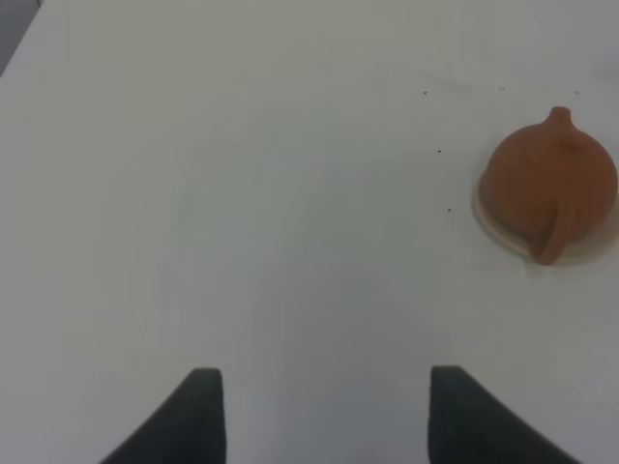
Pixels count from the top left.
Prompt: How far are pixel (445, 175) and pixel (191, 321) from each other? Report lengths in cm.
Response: 24

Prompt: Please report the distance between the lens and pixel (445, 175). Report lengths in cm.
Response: 50

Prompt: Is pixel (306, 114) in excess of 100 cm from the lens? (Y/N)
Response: N

